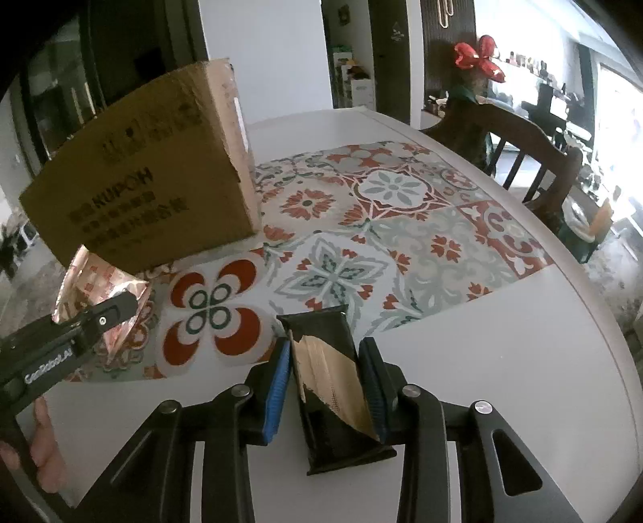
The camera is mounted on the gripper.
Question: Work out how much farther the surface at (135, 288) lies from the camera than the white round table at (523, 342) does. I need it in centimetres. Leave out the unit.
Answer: 2.1

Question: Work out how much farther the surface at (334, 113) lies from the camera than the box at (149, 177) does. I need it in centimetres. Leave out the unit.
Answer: 35.6

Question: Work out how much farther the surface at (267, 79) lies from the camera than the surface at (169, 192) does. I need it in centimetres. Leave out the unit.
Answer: 79.4

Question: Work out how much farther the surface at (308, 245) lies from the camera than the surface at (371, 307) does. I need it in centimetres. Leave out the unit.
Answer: 4.3

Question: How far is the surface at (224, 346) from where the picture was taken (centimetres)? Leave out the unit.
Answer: 14.1

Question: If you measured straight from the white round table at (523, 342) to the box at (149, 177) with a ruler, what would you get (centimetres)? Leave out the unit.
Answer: 27.8

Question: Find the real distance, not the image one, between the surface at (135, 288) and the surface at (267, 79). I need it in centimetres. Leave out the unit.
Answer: 130.4

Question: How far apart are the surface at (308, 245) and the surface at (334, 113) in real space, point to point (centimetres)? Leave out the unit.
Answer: 46.8

